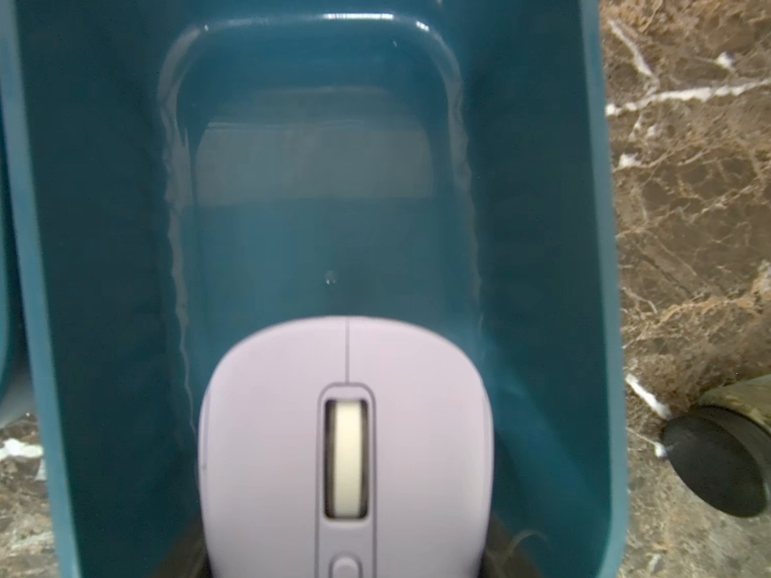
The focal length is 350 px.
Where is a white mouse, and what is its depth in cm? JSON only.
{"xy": [335, 509], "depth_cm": 6.2}
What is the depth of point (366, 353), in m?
0.07
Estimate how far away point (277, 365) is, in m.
0.07
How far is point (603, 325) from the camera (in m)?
0.10
